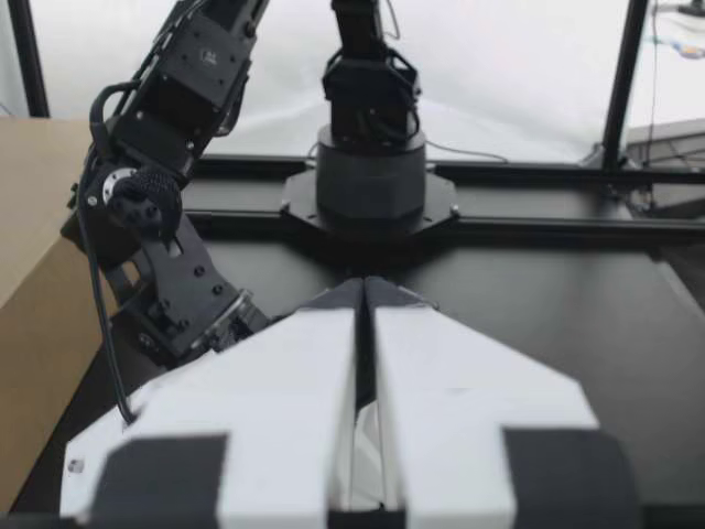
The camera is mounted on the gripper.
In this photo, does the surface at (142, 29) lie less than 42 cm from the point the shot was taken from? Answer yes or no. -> no
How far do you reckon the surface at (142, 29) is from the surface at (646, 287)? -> 66.1 cm
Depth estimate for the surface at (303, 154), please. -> 96.9 cm
